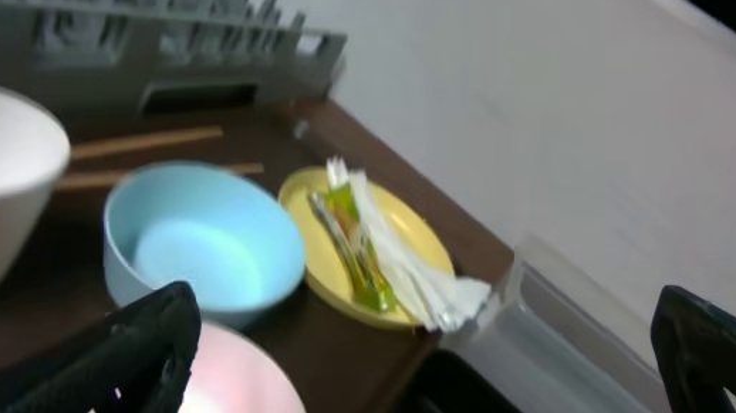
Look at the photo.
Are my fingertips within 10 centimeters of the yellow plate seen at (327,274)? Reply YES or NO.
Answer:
NO
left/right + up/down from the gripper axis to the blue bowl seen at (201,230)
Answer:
16.0 centimeters left; 11.6 centimeters down
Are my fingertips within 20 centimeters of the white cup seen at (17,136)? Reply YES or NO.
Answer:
NO
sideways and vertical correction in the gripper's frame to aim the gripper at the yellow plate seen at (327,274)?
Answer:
7.7 centimeters left; 17.4 centimeters down
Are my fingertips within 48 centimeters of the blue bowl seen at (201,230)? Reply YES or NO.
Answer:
YES
